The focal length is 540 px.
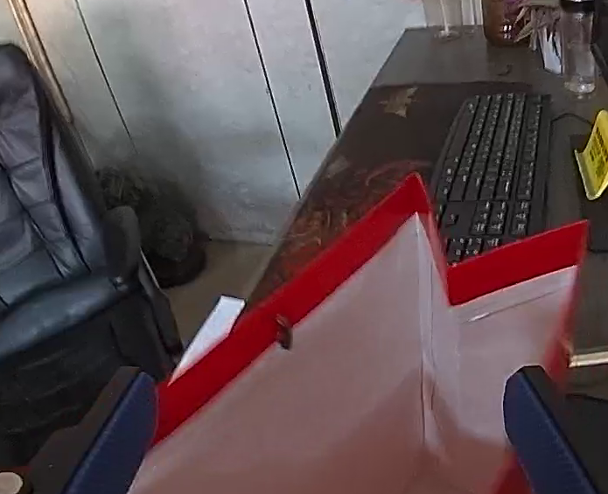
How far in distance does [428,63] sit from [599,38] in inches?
16.20

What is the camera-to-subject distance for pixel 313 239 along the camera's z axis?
66.2 centimetres

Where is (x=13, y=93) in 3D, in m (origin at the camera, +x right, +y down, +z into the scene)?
(-0.606, -0.312, 0.970)

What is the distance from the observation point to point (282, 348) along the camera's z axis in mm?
190

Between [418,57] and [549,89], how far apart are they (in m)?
0.317

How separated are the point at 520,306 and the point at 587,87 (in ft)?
2.557

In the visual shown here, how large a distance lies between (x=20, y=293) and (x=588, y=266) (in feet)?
3.782

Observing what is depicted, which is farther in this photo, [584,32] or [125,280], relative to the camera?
[125,280]

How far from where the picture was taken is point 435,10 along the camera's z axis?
1074 mm

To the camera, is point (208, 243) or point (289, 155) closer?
point (289, 155)

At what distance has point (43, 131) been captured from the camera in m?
1.036

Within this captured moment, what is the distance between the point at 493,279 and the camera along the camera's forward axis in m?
0.169

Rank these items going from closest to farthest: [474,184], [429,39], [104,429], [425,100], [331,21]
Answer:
[104,429] < [474,184] < [425,100] < [429,39] < [331,21]

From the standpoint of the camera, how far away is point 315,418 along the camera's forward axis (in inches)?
9.03

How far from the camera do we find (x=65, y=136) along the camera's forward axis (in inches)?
42.88

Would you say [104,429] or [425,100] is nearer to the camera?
[104,429]

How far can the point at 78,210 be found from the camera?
1124 millimetres

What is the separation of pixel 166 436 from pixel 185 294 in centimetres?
172.5

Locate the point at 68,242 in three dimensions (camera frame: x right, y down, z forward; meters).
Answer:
(-0.535, -0.007, 1.144)

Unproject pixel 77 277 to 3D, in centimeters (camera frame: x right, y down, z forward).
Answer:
(-52.3, 7.3, 116.8)

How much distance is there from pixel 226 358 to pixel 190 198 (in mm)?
1800

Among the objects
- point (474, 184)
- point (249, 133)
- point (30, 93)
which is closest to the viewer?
point (474, 184)

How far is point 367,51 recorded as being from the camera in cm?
129.4
